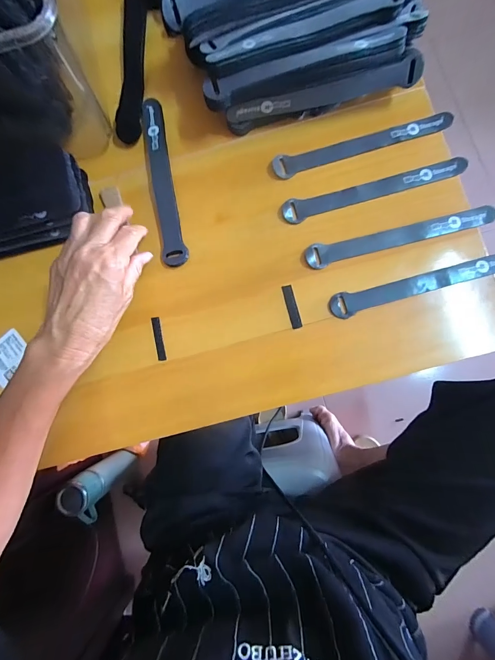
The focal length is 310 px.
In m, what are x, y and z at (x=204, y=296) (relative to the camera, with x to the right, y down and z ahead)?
(-0.047, -0.037, 0.339)

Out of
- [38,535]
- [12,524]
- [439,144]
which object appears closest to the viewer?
[12,524]

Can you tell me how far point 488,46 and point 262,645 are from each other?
1.590 m

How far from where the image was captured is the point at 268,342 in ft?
1.080

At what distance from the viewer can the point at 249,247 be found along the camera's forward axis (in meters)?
0.340

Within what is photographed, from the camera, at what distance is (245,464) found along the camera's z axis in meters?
0.424

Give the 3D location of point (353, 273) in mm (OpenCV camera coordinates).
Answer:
(111, -59, 326)

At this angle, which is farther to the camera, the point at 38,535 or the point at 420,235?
the point at 38,535

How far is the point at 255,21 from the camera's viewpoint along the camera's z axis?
0.304m

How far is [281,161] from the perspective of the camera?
0.342 m

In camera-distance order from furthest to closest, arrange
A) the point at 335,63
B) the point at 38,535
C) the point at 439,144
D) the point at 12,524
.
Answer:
the point at 38,535 → the point at 439,144 → the point at 335,63 → the point at 12,524

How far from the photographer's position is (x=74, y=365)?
26.1 cm

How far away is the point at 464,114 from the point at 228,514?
4.927ft

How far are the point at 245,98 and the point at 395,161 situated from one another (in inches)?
6.84

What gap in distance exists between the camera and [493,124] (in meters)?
1.079

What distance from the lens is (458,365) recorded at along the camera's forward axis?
131.1 centimetres

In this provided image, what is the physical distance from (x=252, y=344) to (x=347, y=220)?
0.167 meters

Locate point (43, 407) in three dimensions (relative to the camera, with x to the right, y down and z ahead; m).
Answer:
(-0.167, 0.064, 0.255)

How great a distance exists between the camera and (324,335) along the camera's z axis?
319 millimetres

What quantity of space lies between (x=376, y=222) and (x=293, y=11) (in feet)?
0.716

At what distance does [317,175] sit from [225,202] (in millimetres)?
104

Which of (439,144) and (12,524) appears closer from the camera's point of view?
(12,524)
